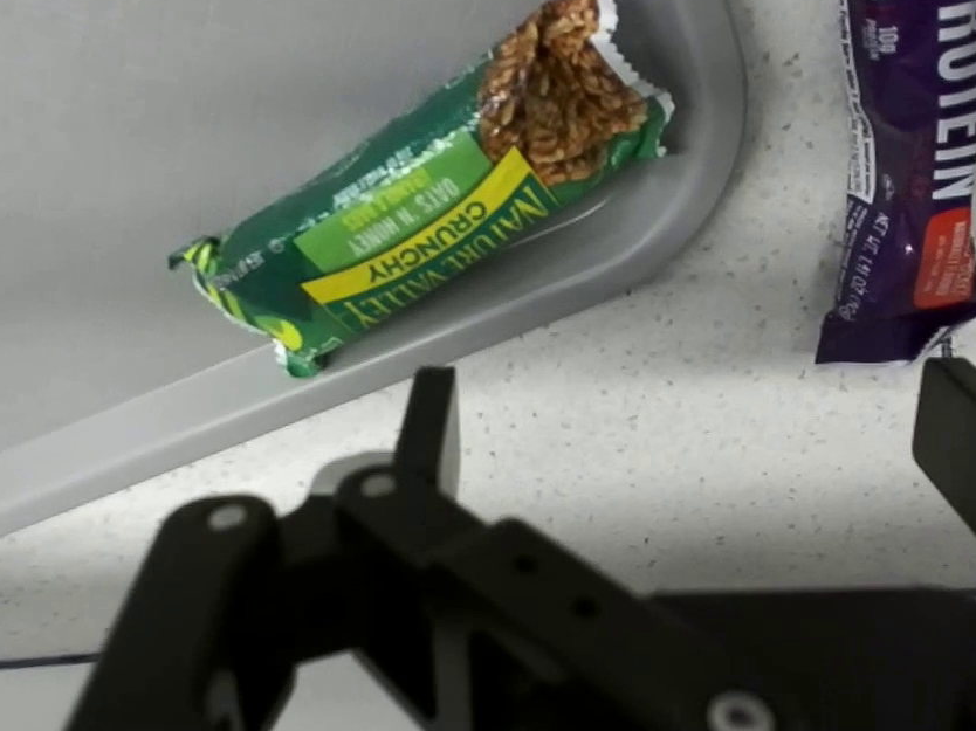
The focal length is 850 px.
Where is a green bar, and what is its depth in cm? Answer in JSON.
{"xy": [410, 218], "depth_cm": 20.8}
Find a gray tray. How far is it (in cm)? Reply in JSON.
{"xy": [63, 63], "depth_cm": 20.4}
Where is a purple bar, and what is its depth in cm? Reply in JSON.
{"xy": [922, 122], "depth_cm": 20.1}
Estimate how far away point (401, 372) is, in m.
0.249
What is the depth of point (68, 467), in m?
0.268
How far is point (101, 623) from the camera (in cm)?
33.9
